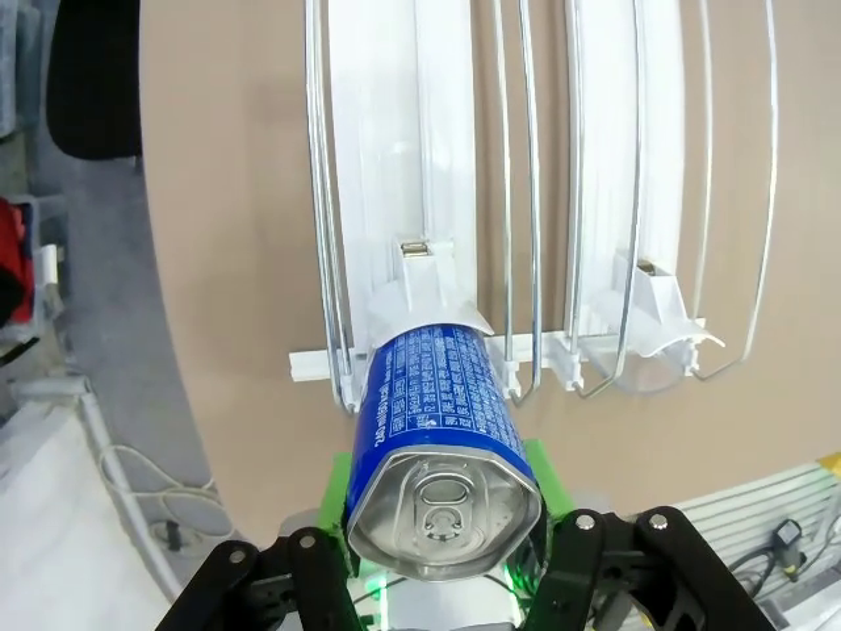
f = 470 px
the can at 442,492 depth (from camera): 12 centimetres.
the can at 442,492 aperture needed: 5 centimetres.
